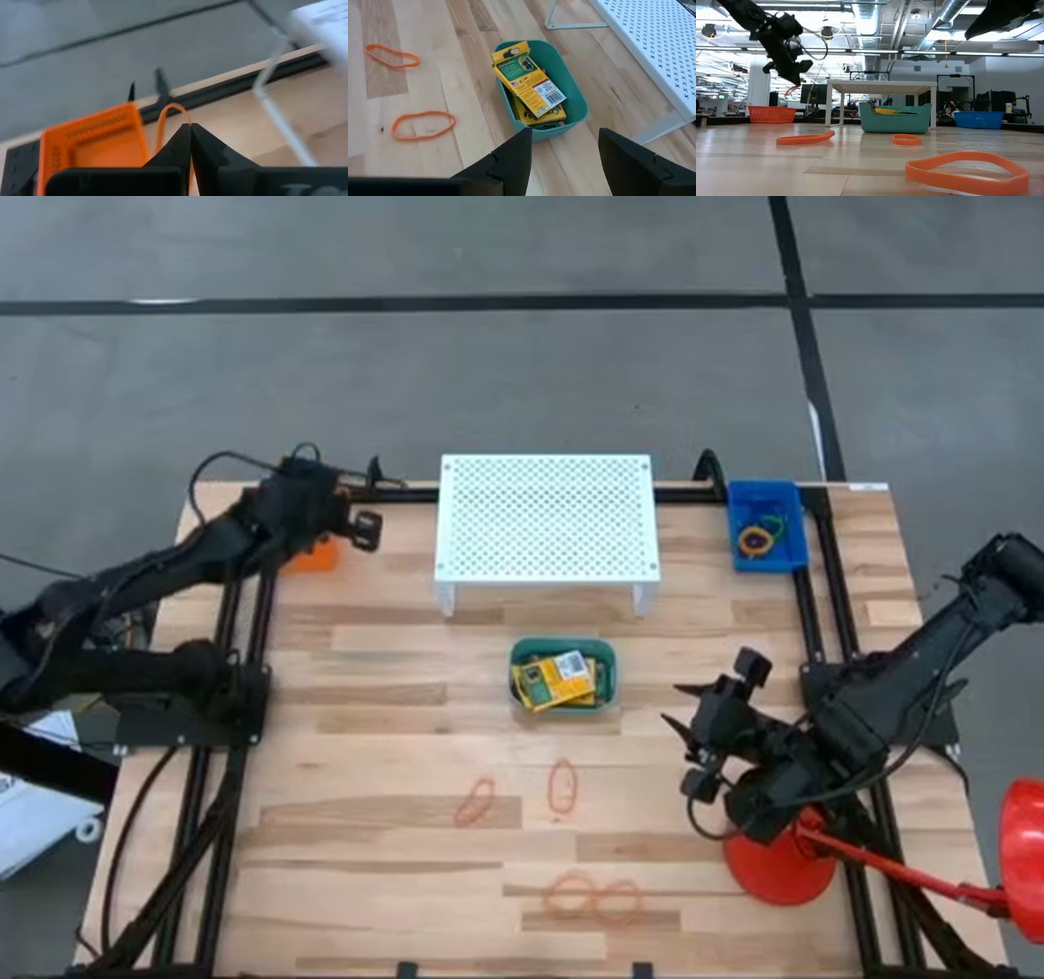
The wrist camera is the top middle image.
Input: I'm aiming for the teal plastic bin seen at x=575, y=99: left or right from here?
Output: Right, no doubt.
